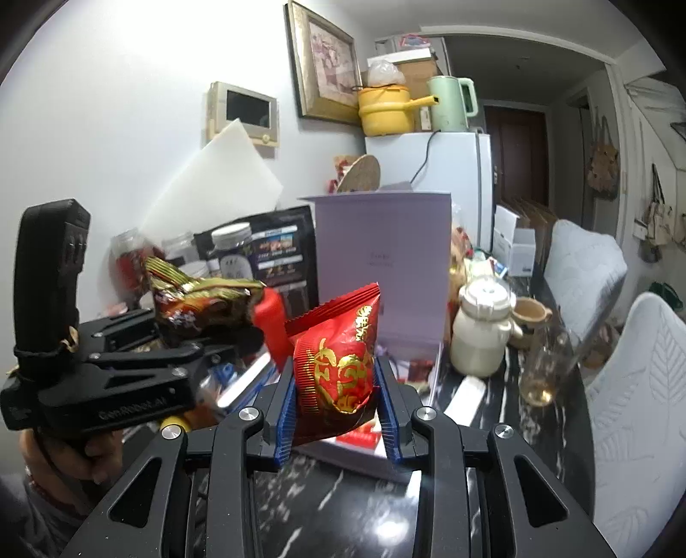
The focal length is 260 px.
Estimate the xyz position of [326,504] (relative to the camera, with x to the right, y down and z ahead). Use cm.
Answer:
(-1.3, 25.2, 24.1)

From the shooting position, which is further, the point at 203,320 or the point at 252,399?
the point at 252,399

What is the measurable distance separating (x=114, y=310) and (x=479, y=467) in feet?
1.628

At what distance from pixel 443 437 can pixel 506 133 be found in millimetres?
3994

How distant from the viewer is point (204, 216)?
0.480 m

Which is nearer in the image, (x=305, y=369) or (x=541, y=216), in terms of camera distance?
(x=305, y=369)

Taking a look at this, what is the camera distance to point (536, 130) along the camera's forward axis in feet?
7.393

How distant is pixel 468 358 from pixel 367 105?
0.970 meters

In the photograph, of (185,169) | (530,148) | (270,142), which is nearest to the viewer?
(185,169)

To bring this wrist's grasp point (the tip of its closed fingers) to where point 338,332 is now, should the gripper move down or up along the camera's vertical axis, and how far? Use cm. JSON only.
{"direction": "up", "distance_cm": 2.1}

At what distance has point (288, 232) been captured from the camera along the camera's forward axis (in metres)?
0.458

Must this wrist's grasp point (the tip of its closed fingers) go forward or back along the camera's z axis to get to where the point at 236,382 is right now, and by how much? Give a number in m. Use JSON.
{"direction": "forward", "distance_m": 0.198}

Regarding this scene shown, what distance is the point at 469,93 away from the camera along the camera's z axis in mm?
715

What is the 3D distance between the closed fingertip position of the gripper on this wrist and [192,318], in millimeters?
85

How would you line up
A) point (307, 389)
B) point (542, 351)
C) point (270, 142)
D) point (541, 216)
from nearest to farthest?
point (307, 389)
point (542, 351)
point (270, 142)
point (541, 216)

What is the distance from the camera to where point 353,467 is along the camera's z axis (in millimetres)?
281

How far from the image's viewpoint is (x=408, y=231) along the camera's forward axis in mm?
375

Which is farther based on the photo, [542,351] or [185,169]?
[185,169]

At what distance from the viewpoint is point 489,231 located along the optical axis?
2.924ft

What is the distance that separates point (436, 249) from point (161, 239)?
0.470 m

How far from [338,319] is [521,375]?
433 millimetres

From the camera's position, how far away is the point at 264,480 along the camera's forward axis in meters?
0.274

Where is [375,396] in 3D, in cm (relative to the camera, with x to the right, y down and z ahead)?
(1.6, 4.2, 10.0)

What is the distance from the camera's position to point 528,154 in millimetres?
2489

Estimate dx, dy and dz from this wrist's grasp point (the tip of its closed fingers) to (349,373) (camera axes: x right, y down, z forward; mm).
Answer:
(3, -7, -34)

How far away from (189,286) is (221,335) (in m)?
0.035

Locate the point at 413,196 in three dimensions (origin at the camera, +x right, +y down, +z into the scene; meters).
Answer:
(0.108, -0.137, 0.347)
